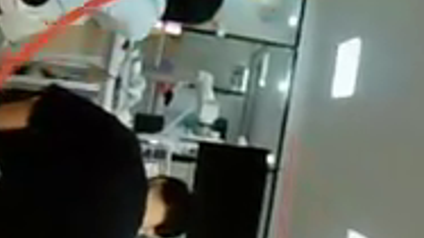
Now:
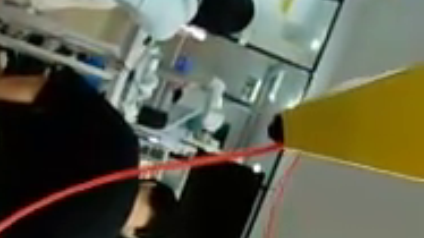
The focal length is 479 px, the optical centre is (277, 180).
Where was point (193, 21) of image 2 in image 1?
[165, 16]
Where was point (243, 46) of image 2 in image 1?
[223, 37]
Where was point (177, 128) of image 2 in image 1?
[175, 127]
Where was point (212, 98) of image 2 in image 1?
[202, 92]
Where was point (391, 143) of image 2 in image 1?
out of view
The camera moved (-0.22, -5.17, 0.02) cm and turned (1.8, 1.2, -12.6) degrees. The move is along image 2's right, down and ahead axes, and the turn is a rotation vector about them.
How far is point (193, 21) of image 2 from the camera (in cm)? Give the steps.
In image 1: (165, 16)
Lens distortion: too large to triangulate
Estimated depth ≈ 143.1 cm
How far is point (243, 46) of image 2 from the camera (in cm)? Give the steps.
In image 1: (223, 37)
Lens distortion: too large to triangulate
Estimated depth ≈ 604.7 cm
